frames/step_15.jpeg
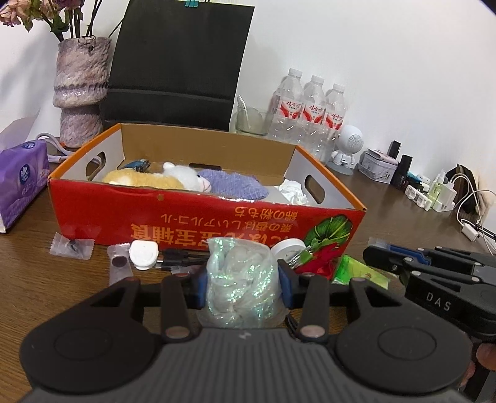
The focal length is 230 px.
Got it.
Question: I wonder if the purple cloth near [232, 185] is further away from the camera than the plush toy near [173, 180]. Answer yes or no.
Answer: Yes.

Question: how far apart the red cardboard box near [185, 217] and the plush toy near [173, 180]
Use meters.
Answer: 0.054

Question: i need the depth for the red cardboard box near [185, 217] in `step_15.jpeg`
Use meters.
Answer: 0.197

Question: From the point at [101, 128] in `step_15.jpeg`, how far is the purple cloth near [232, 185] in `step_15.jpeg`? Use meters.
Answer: 0.381

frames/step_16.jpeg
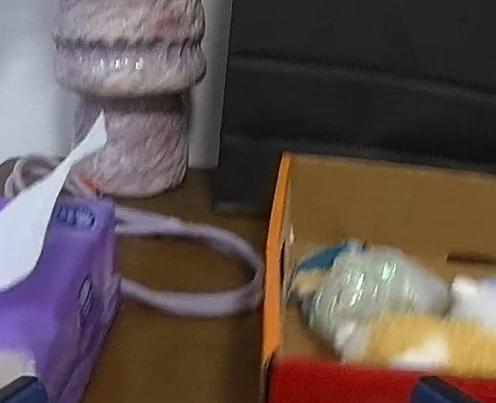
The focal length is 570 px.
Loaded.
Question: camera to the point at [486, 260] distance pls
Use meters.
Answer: 0.430

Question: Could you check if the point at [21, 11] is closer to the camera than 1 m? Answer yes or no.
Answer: Yes.

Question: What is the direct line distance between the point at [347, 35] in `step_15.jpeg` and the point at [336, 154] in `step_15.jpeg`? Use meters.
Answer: 0.356

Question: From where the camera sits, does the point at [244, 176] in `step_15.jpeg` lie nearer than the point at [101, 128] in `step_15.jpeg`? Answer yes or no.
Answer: Yes.

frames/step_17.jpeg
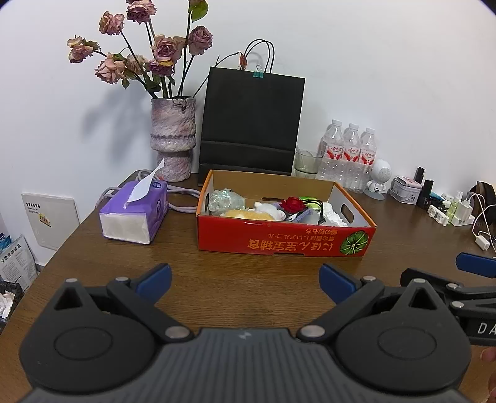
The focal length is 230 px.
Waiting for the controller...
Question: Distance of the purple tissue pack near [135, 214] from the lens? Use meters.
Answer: 0.366

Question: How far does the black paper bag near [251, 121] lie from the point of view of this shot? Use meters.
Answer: 0.584

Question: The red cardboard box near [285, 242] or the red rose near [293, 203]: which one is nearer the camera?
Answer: red cardboard box

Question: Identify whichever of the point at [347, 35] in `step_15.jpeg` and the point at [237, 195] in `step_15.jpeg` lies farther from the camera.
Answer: point at [347, 35] in `step_15.jpeg`

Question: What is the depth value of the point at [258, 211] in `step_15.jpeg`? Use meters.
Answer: 0.207

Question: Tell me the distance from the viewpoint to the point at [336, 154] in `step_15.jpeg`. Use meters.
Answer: 0.609

